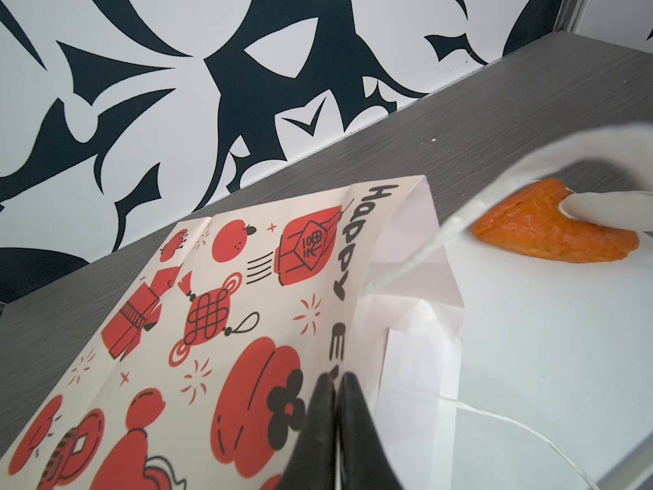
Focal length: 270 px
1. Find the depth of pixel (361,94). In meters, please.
~0.489 m
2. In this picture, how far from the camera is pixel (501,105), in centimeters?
~44.3 cm
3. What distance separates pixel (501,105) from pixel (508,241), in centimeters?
~28.8 cm
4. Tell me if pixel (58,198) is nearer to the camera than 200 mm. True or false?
False
